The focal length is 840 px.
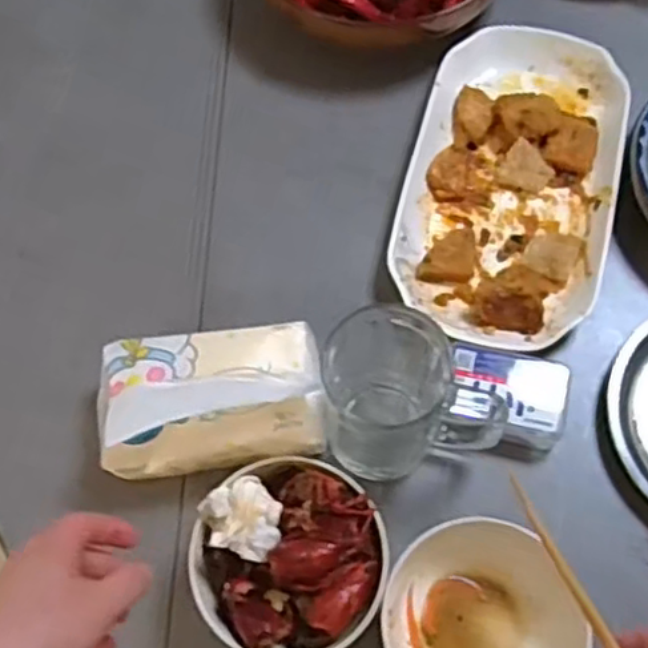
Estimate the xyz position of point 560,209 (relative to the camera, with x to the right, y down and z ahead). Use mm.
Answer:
(184, -89, 650)

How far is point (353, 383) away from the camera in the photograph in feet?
1.92

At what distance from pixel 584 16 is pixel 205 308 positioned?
42.4 cm

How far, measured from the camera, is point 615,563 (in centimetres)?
56.2

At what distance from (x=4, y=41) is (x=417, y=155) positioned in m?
0.37

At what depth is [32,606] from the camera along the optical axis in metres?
0.40

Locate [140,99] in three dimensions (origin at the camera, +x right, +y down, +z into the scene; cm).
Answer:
(-15.7, -19.2, 71.2)

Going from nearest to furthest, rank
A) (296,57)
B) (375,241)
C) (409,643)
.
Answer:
(409,643)
(375,241)
(296,57)

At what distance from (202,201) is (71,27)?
0.21 m

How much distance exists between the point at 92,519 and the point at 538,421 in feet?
0.96

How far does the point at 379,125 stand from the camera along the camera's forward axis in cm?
68.3

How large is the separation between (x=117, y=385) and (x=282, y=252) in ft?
0.56

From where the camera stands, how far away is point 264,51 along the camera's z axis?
73.3 centimetres

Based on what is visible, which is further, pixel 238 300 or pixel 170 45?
pixel 170 45

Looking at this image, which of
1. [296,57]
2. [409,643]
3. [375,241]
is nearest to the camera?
[409,643]

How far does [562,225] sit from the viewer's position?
64.4 centimetres

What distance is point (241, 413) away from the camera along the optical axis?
1.779 ft

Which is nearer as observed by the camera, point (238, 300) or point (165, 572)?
point (165, 572)

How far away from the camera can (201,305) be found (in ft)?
2.12

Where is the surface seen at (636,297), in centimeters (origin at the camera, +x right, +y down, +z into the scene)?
(23.3, -2.0, 62.7)

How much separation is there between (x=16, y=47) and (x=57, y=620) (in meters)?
0.50

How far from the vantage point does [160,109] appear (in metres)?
0.71

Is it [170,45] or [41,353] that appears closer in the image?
[41,353]
